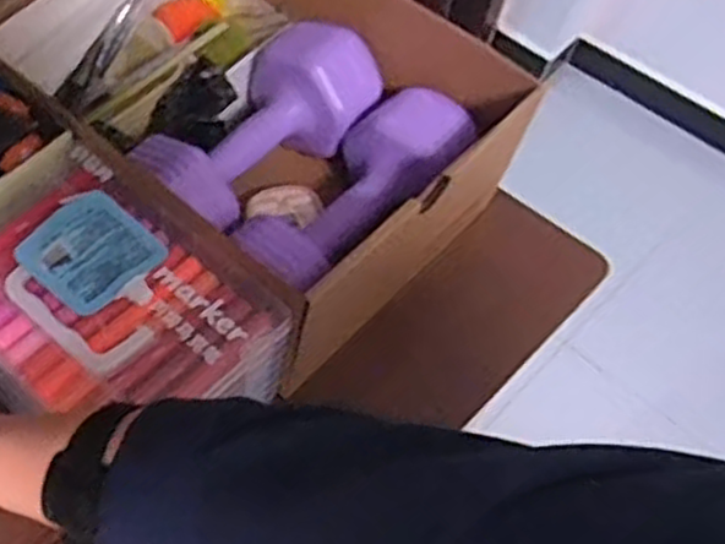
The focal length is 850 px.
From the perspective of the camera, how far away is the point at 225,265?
54.6cm

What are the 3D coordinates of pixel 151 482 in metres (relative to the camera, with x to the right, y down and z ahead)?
(-0.086, 0.085, 0.329)

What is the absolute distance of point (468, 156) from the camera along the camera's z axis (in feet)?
2.23

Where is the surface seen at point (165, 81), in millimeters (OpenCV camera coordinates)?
(-167, -158, 709)

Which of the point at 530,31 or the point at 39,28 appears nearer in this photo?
the point at 39,28

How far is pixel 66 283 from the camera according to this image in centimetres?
50.2

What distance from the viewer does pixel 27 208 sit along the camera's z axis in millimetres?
545

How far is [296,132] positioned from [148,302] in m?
0.26

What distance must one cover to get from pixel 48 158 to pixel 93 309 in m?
0.13

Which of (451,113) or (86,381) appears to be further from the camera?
(451,113)

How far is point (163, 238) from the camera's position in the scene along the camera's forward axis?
1.852 ft

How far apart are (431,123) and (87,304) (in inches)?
11.89

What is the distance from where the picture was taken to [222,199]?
623 millimetres

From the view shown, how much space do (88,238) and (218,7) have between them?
0.34 m

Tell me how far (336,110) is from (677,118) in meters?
1.80

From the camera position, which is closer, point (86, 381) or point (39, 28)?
point (86, 381)

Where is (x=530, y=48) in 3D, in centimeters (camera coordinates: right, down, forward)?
(37.8, -54.0, 234.5)

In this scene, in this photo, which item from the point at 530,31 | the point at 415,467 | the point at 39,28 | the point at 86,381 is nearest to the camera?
the point at 415,467

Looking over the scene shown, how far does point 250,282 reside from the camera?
1.778ft

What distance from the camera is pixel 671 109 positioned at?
232.0 cm

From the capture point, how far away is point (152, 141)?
24.55 inches

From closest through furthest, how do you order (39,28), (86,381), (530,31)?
(86,381)
(39,28)
(530,31)

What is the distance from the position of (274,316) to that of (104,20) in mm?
332
